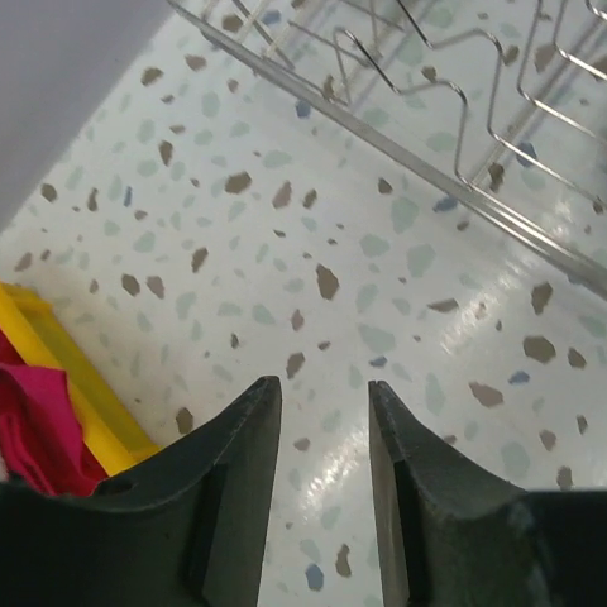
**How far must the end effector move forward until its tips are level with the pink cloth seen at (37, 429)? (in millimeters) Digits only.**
64

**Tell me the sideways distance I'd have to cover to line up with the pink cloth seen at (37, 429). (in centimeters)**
18.4 left

